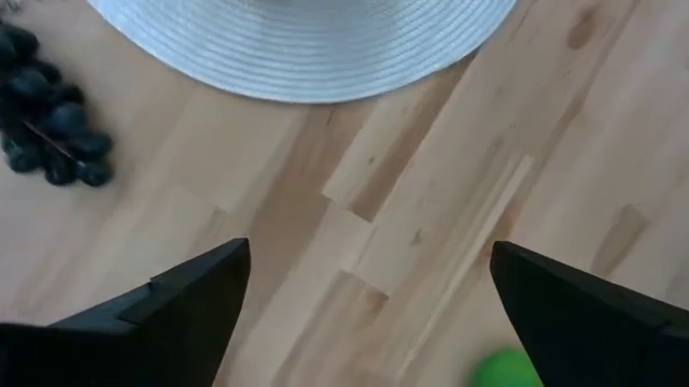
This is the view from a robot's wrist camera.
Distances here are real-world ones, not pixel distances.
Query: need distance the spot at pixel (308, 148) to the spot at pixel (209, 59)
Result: 8.8 cm.
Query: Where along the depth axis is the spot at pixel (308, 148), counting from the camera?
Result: 24.6 cm.
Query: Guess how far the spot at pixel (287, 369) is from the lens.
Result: 25.5 cm.
